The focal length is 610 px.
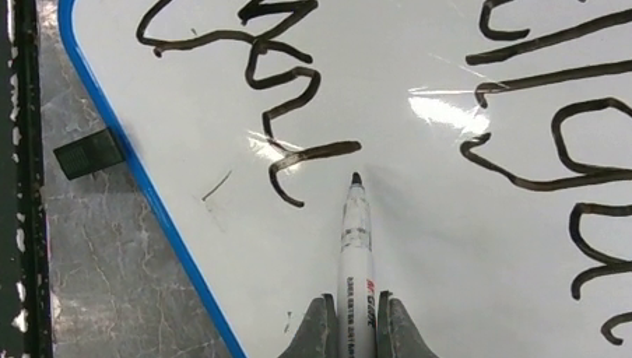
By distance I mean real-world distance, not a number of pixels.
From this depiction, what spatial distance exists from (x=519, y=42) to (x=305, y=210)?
89 millimetres

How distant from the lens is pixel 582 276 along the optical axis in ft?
0.580

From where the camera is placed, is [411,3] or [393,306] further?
[411,3]

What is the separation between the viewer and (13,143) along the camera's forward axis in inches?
9.98

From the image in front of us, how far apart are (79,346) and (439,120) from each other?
0.178 m

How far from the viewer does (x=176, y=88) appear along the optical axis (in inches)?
8.68

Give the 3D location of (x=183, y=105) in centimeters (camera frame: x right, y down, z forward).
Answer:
(-4.6, -2.5, 22.1)

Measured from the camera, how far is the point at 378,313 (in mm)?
122

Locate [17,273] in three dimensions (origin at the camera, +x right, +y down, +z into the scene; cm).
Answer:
(-12.0, 3.9, 25.2)

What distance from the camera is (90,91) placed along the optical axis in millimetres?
237

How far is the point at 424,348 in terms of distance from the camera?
3.97 inches

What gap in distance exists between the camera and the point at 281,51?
0.200 metres

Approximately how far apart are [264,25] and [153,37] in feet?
0.144

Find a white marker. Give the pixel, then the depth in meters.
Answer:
[354,271], 0.154 meters

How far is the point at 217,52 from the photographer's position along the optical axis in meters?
0.210

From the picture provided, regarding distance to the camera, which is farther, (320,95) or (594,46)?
(320,95)

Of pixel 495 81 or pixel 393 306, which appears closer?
pixel 393 306

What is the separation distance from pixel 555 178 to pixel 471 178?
2.5cm
